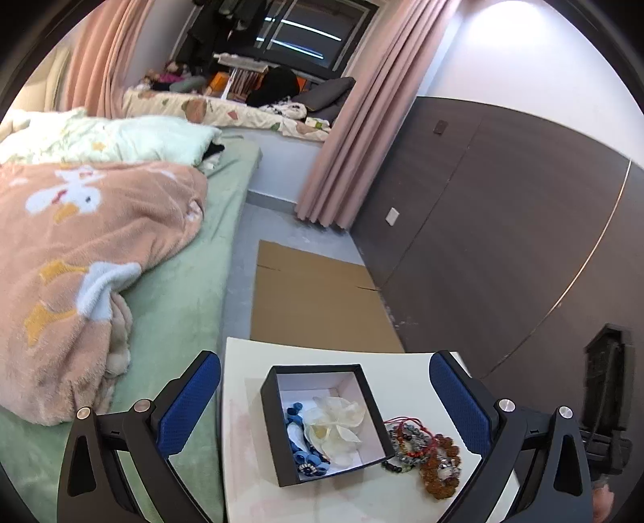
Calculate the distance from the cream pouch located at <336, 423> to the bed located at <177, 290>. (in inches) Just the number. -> 10.8
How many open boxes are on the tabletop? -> Just one
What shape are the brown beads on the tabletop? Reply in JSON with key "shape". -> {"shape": "round"}
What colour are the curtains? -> The curtains are pink.
